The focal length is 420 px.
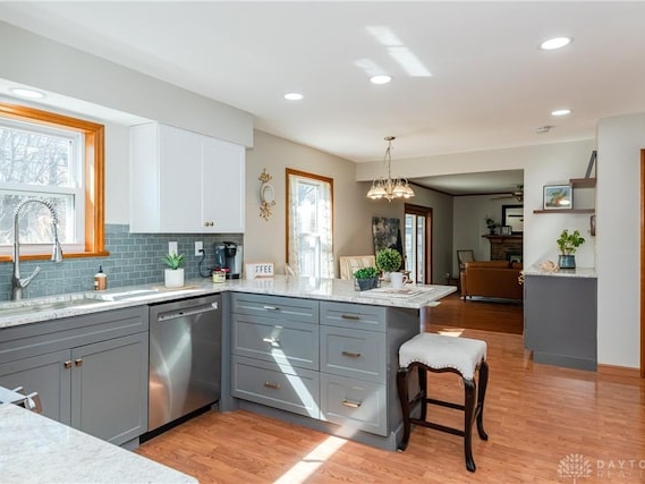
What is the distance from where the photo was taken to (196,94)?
3349mm

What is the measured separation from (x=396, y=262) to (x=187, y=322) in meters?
1.52

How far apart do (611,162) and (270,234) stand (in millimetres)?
3499

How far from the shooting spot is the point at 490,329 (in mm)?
5987

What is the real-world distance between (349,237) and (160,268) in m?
3.37

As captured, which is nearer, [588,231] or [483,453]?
[483,453]

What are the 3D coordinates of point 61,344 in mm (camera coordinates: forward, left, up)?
(2166, 1356, -530)

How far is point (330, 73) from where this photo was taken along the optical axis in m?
2.91

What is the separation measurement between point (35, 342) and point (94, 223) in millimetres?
1124

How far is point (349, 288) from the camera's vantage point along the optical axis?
122 inches

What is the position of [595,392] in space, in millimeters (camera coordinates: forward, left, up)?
(3567, -2325, -1283)

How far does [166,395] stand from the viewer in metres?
2.75

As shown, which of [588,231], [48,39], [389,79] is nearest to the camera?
[48,39]

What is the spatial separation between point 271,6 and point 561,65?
1.98 m

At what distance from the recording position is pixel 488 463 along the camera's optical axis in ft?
8.02

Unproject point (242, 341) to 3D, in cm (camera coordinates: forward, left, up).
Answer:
(317, 61, -76)

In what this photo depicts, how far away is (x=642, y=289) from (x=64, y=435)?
4.65 metres

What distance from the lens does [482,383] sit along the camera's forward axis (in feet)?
8.81

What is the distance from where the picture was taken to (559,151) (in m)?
5.06

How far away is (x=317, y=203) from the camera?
5.70 m

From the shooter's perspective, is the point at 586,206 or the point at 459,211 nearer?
the point at 586,206

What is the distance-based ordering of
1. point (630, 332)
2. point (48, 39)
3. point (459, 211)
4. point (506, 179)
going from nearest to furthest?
point (48, 39) → point (630, 332) → point (506, 179) → point (459, 211)

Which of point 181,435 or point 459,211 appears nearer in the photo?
point 181,435
